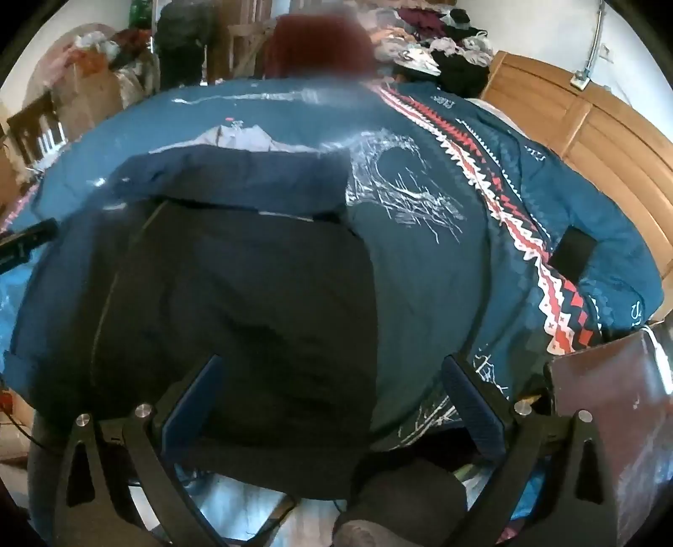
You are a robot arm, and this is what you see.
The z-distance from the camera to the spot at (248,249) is 29.4 centimeters.
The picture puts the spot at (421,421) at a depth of 21.8 centimeters.
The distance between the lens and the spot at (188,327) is 22.5 centimeters.
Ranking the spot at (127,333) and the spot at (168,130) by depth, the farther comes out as the spot at (168,130).
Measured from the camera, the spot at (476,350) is 25.0 centimeters away.
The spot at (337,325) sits 25.6 centimeters from the camera.
